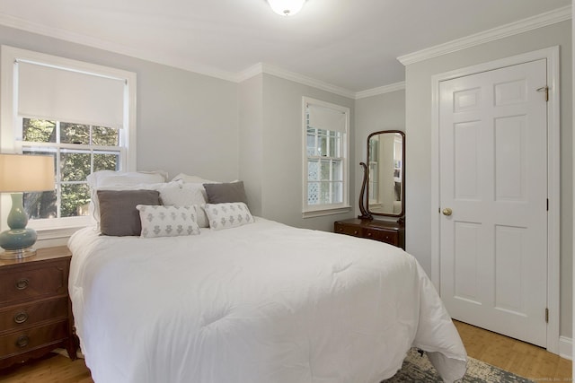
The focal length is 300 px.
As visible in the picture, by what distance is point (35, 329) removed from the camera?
1.99m

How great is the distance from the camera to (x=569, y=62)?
7.11 feet

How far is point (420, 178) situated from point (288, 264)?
79.3 inches

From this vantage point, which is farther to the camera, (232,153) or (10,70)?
(232,153)

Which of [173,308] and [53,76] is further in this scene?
[53,76]

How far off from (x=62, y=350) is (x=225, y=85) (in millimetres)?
2874

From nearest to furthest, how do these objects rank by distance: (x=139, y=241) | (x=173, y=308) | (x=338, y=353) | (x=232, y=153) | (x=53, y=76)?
(x=173, y=308), (x=338, y=353), (x=139, y=241), (x=53, y=76), (x=232, y=153)

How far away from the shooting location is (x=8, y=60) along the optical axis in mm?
2258

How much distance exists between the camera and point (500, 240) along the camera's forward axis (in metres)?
2.47

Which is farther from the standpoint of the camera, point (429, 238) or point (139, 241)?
point (429, 238)

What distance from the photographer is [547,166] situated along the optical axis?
7.32ft

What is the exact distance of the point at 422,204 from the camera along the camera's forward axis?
2941 millimetres

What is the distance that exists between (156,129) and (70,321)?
69.8 inches

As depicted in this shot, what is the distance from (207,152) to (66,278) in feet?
5.76

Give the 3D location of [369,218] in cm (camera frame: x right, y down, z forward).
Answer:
(112, 37, 412)

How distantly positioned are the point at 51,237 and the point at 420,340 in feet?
9.25

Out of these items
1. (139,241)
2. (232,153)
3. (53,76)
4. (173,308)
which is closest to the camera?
(173,308)

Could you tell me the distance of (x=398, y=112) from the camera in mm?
3873

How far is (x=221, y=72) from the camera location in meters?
3.41

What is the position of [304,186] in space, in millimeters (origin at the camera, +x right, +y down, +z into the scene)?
(205, -66, 3717)

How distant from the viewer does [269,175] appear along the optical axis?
3352mm

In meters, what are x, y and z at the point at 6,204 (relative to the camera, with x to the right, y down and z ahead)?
(-2.12, 0.10, 2.28)

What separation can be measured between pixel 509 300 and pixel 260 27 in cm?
297
